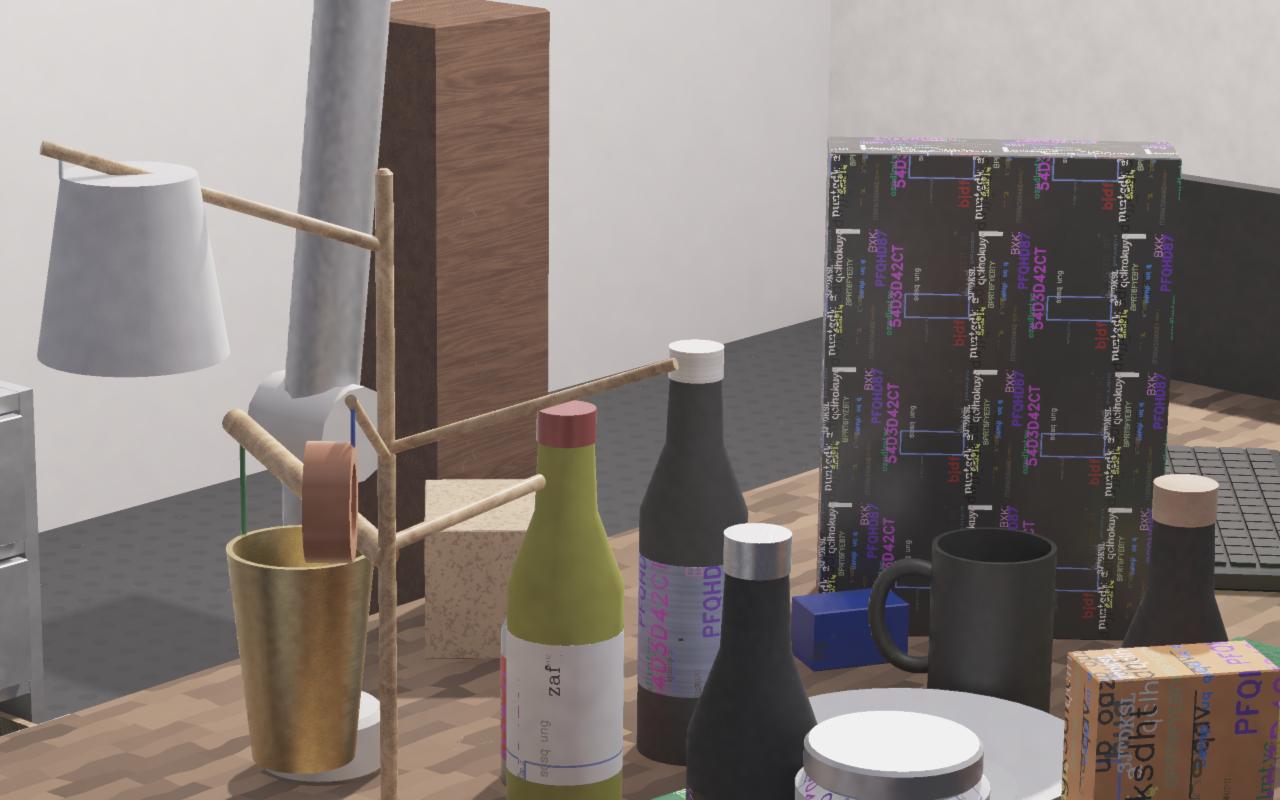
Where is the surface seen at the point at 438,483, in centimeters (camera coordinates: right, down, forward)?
(-12.6, 5.2, 206.4)

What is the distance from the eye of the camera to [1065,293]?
198.0cm

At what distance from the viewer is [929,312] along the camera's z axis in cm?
198.6

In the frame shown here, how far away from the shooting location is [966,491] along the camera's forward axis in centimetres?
201.3

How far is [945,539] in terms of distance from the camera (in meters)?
1.905

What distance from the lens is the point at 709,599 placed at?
179.7 centimetres

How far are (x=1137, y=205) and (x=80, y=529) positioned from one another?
2.987 metres

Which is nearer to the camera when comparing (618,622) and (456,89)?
(618,622)

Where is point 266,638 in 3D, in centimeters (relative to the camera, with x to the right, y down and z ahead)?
(-18.0, 11.5, 159.0)

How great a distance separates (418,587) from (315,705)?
88.43 inches

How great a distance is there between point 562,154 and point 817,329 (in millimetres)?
749

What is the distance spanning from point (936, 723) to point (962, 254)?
57.1cm

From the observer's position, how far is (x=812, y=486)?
7.733 ft

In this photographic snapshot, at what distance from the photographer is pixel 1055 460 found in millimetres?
2007

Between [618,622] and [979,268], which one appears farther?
[979,268]

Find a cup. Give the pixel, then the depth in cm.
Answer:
(131, 276), 141.2 cm

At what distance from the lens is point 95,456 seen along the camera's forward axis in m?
4.767

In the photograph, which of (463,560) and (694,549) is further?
(463,560)
